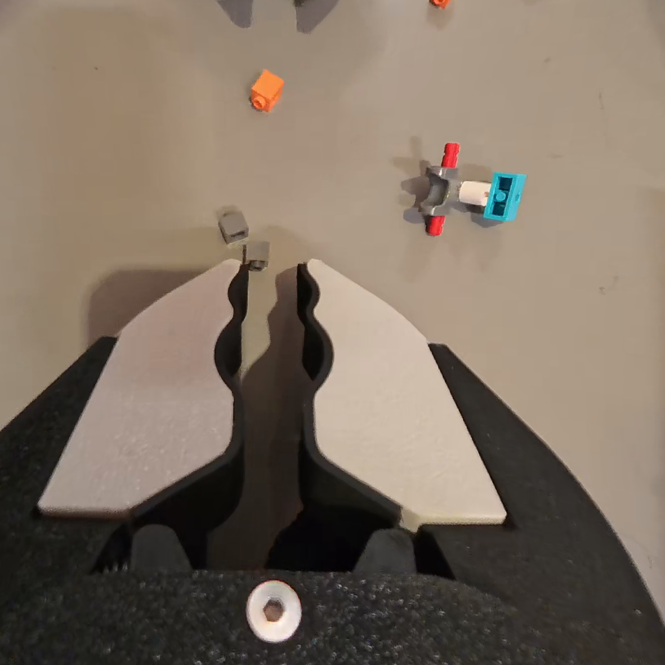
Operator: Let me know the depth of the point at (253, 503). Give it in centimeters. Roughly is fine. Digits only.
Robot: 14
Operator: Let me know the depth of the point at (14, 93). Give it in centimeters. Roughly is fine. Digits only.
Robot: 14
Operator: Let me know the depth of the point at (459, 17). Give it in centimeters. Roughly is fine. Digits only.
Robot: 19
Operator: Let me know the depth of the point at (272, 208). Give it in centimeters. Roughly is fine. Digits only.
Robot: 16
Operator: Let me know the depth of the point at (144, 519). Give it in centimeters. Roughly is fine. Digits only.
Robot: 6
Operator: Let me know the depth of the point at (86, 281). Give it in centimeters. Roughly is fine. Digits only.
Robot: 14
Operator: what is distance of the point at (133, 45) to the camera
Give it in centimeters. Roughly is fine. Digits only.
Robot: 15
